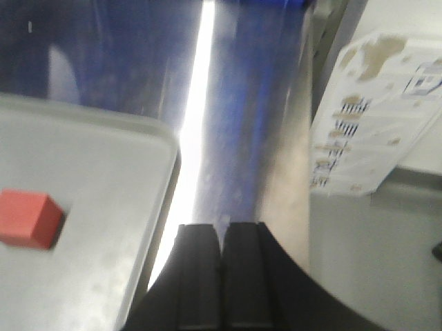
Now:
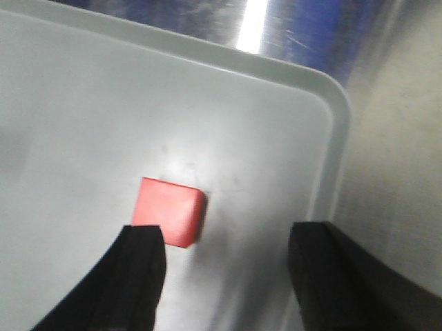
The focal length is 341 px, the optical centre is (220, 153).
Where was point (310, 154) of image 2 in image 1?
[149, 182]
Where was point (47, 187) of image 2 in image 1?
out of view
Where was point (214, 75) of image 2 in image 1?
[80, 133]
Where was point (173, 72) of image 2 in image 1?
[49, 132]
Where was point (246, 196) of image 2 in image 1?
[97, 215]
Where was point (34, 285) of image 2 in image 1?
out of view
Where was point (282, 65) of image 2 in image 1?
[126, 121]
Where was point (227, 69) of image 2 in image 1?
[90, 128]
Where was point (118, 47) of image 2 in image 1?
[9, 119]
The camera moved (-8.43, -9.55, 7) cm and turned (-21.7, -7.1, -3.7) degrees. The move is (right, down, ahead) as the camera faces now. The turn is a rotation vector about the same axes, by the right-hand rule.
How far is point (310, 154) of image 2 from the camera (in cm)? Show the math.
Match in image 1: (149, 182)
Lens distortion: small
Without the rotation = (149, 182) rotated by (21.7, 7.1, 3.7) degrees = (193, 47)
Shift in x = 193 - 310 = -117 px
Pixels from centre = 193 - 220 = -27 px
Depth = (focal length * move right - pixels from centre * move ahead) / shift = (341 * (-8.43) - (-27) * 7) / (-117) = (-2874.63 - (-189)) / (-117) = -2685.63 / (-117) = 23.0 cm
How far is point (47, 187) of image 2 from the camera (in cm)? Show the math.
Match in image 1: out of view, so can't triangulate
Depth by eye: about 24.7 cm
